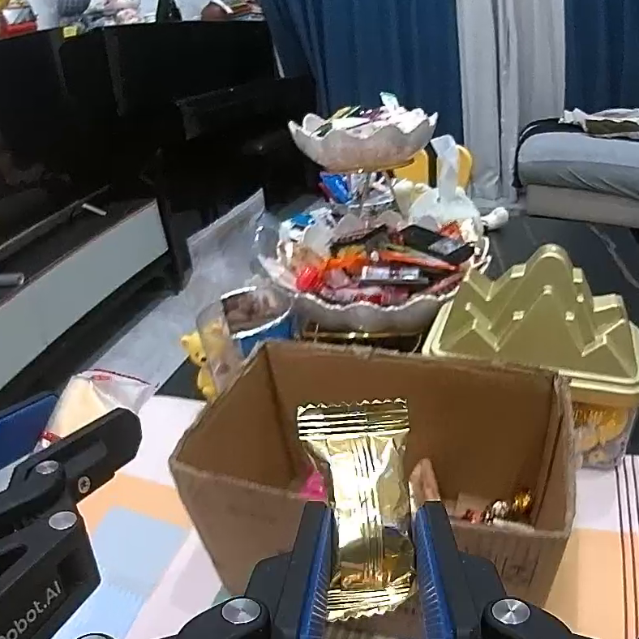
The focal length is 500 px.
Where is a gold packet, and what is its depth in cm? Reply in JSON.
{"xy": [354, 443], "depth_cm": 13.2}
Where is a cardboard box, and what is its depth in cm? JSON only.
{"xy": [494, 429], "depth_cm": 37.6}
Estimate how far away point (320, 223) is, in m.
0.82
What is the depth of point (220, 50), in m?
1.97
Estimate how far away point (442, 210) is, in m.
0.81
